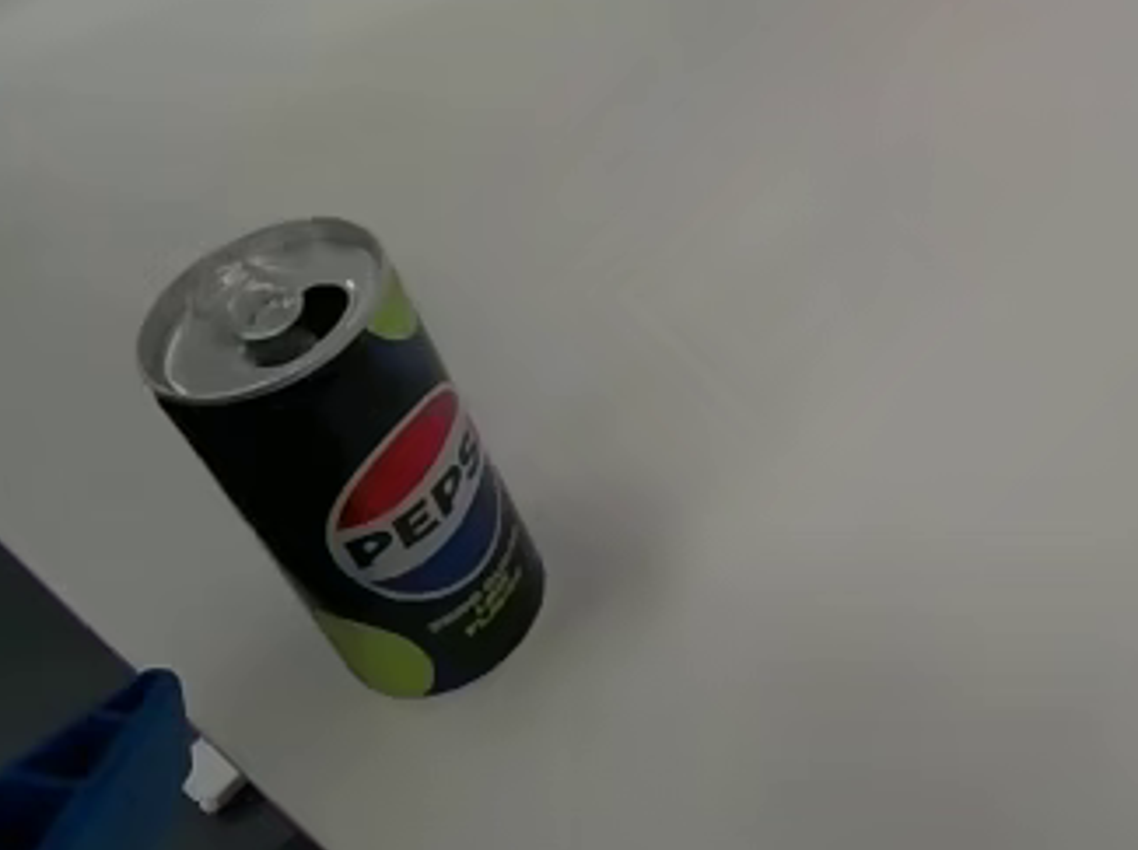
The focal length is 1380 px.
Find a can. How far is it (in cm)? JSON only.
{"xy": [348, 452], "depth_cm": 26.4}
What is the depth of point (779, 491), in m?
0.336
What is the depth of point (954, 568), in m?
0.307
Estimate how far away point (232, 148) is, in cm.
52.9
